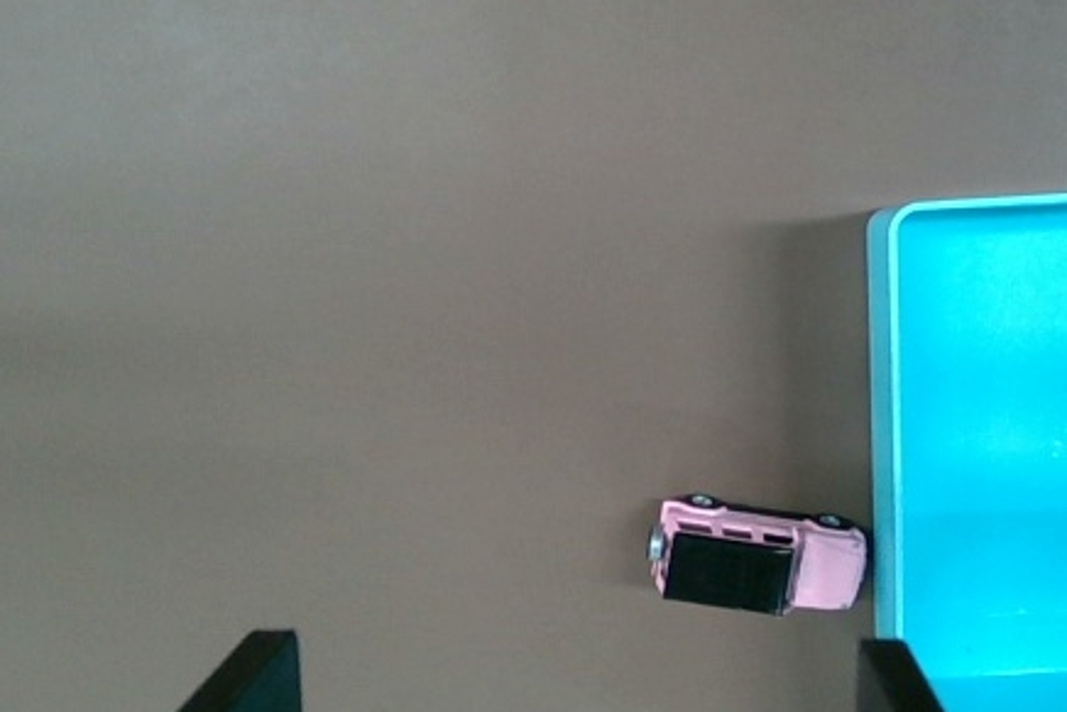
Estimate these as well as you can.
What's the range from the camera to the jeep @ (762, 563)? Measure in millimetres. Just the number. 544
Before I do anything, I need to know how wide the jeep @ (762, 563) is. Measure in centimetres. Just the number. 6.0
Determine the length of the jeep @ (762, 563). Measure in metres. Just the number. 0.131
